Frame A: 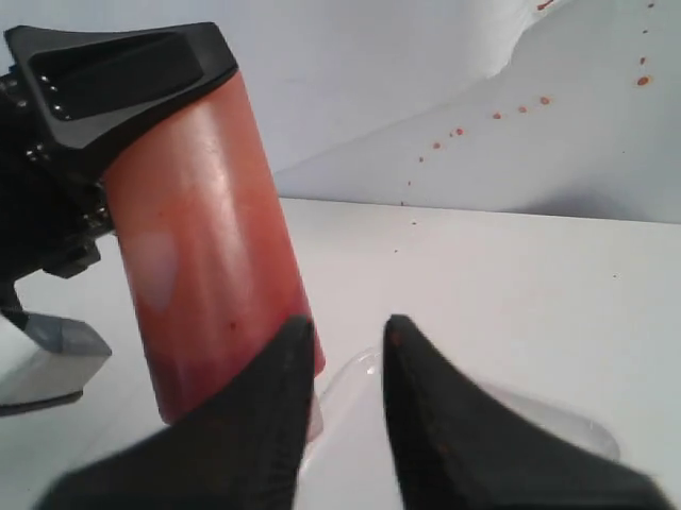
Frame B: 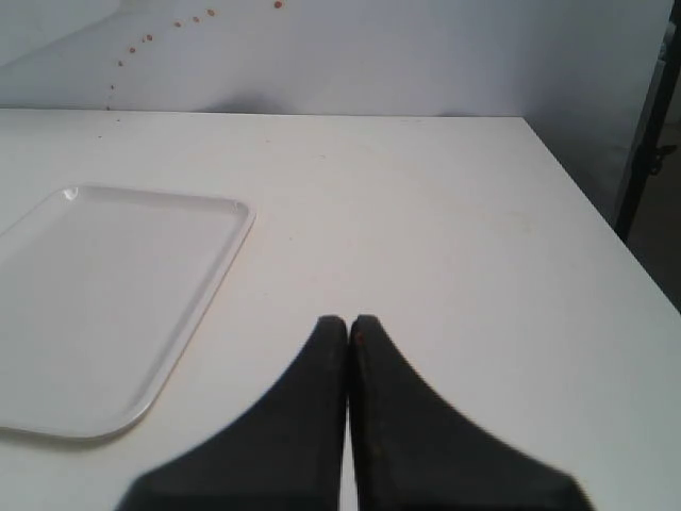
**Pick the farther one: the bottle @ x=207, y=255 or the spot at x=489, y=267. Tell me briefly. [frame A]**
The spot at x=489, y=267, it's more distant.

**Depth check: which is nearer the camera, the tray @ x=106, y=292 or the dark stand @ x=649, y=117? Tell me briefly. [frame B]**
That would be the tray.

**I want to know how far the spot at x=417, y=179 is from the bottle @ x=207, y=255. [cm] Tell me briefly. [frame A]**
I'd say 47.0cm.

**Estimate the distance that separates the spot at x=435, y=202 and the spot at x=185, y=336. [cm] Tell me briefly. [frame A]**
roughly 49.0cm

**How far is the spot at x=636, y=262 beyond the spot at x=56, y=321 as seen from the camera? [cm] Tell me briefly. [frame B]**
It's 8.0cm deeper.

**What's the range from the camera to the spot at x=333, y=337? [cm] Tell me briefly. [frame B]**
Maybe 10.3cm.

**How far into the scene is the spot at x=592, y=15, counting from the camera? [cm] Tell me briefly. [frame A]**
Its depth is about 44.9cm.

